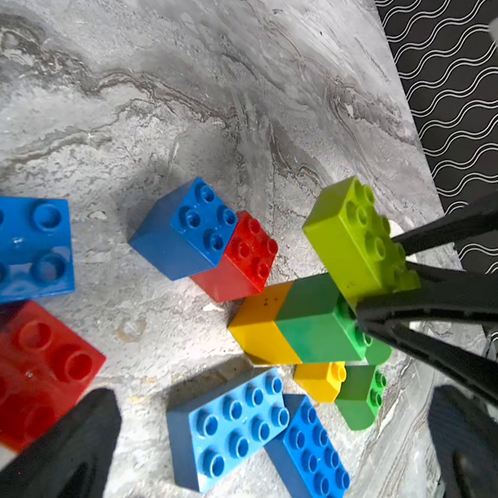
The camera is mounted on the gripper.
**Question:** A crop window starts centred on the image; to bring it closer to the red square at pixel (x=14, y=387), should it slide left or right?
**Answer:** left

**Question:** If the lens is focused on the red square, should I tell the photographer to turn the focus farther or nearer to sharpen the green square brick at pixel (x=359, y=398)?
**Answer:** farther

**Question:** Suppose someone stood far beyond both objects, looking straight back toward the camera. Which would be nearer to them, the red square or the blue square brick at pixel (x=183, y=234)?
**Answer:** the blue square brick

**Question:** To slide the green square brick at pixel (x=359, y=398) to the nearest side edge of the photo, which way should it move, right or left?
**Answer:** right

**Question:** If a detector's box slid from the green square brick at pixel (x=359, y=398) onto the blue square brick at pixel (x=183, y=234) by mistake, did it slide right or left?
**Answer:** left

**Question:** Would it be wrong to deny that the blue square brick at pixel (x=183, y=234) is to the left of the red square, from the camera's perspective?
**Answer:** no

